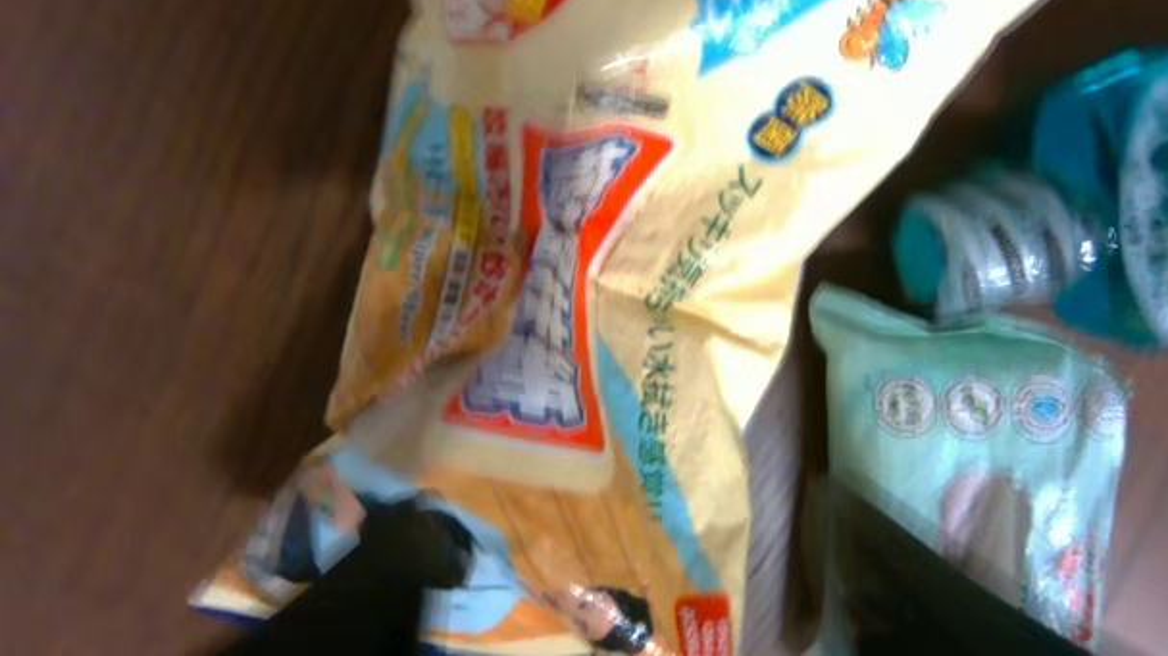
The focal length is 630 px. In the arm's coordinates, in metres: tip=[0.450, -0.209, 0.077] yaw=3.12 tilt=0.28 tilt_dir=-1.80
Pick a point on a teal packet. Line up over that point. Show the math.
Teal packet: at (982, 414)
Where the gripper would land: (601, 461)
Gap right in the picture ≈ 0.094 m
Gap up in the picture ≈ 0.001 m
Picture right, in the arm's axes = (cos(yaw), sin(yaw)) = (cos(3.12), sin(3.12)) = (-1.000, 0.022)
Picture up, in the arm's axes = (-sin(yaw), cos(yaw)) = (-0.022, -1.000)
Move = gap right * picture right + gap up * picture up = 0.094 * (-1.000, 0.022) + 0.001 * (-0.022, -1.000) = (-0.094, 0.001) m
New position = tip + move = (0.450, -0.209) + (-0.094, 0.001) = (0.356, -0.208) m
Length of the move = sqrt((-0.094)^2 + 0.001^2) = 0.094 m
Lined up before the move (within 0.02 m)? 0.094 >= 0.02, so no
